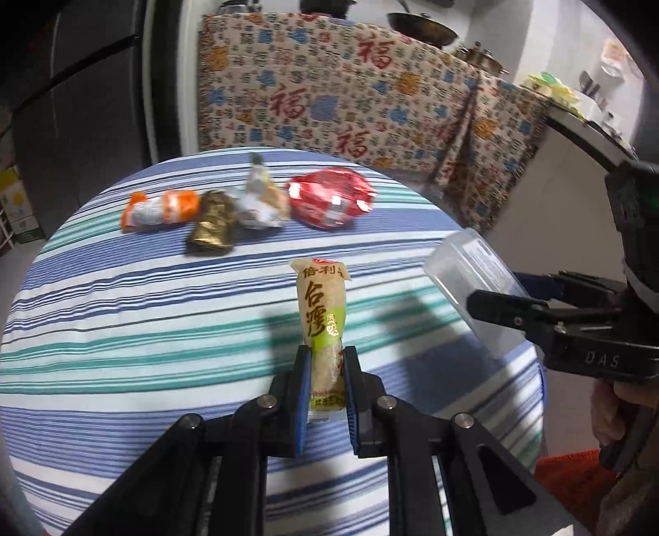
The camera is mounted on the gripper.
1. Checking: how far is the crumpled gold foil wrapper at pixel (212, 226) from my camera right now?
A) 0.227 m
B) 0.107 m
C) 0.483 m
A
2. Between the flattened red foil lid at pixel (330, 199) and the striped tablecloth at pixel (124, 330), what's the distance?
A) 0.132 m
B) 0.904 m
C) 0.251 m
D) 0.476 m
C
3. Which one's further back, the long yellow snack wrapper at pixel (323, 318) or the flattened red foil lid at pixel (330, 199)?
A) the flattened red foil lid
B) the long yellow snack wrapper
A
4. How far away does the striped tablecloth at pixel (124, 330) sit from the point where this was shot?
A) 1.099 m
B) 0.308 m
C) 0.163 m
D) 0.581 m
C
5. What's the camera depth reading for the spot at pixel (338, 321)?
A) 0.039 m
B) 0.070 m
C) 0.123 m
C
